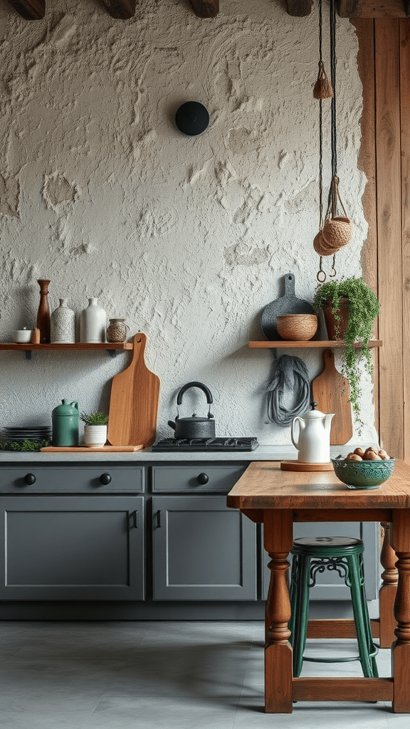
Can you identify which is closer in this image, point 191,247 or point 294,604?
point 294,604

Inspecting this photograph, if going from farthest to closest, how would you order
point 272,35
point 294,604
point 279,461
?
point 272,35 → point 279,461 → point 294,604

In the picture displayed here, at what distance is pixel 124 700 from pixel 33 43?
3928mm

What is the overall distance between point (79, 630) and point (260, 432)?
155cm

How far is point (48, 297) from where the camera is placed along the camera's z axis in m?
4.85

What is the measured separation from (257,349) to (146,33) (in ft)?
6.97

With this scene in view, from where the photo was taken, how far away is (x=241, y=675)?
10.9 feet

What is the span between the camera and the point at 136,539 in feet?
13.6

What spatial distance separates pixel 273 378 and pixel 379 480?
1.84 m

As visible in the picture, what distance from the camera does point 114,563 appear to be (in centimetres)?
416

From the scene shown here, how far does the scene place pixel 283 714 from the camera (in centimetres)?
289

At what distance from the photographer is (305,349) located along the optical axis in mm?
4711

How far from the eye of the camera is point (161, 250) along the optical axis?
15.7 ft

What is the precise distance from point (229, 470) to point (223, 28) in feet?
9.07

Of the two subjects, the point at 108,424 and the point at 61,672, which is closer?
the point at 61,672

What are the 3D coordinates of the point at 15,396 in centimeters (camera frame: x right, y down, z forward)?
(-119, 20, 483)

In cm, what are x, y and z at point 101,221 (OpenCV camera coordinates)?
(-65, -90, 482)

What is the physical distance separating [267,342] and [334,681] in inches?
81.0

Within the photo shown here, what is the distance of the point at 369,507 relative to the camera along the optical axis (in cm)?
272

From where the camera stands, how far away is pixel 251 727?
109 inches

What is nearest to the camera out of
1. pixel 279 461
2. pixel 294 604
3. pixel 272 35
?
pixel 294 604

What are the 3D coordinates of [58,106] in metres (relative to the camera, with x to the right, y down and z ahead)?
(-0.93, -1.64, 4.87)
